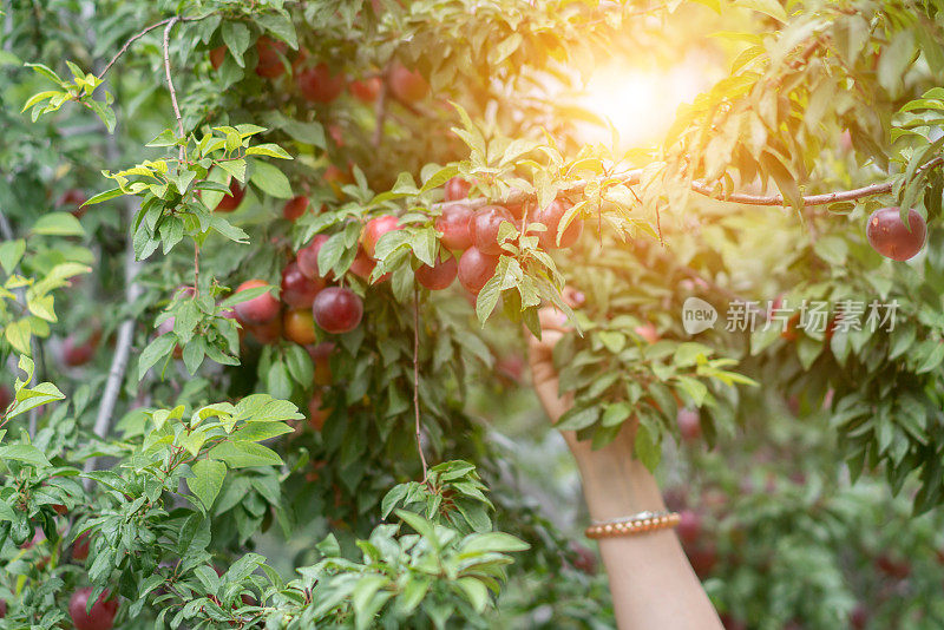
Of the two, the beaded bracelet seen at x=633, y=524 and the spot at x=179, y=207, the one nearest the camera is the spot at x=179, y=207.
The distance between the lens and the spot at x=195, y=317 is 54.7 cm.
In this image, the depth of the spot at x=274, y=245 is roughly 64.7 cm.
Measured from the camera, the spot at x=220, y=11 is 59.0 cm away.
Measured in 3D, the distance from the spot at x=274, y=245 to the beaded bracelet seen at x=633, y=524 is 30.0 cm.
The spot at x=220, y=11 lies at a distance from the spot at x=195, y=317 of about 18.8 cm.
